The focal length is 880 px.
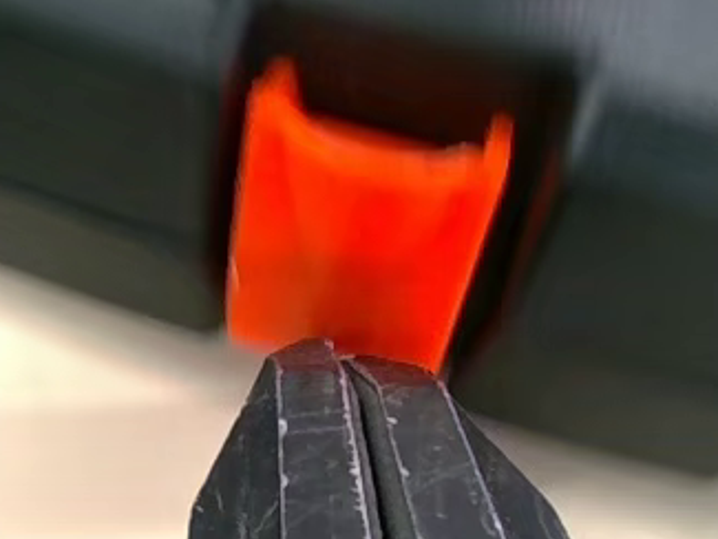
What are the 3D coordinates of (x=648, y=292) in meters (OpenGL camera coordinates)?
(0.030, -0.003, -0.093)

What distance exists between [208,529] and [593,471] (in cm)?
7.2

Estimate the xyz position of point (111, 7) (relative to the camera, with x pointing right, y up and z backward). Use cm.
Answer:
(-2.5, 2.6, -8.8)

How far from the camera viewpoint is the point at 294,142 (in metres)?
0.085

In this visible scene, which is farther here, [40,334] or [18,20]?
[40,334]

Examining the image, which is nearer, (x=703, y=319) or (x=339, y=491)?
(x=339, y=491)

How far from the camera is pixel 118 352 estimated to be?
0.139m

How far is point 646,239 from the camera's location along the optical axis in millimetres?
89

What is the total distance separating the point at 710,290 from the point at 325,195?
4.0 cm

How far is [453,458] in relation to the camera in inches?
2.80

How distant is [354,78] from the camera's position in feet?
0.297

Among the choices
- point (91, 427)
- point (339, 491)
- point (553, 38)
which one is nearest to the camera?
point (339, 491)

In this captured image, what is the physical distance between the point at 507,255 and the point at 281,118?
30 mm

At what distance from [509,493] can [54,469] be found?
81 mm

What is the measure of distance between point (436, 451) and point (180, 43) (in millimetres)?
47

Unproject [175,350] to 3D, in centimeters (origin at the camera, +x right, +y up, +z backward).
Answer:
(-3.0, -1.3, -14.0)

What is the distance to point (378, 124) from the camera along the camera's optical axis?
9.3 cm

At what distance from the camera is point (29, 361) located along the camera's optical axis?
0.136 metres

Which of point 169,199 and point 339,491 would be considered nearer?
point 339,491

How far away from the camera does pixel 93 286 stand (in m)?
0.128

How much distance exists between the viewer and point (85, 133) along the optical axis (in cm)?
9.7

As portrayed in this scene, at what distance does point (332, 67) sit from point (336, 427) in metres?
0.037

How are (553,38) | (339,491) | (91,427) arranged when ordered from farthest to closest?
(91,427) > (553,38) > (339,491)
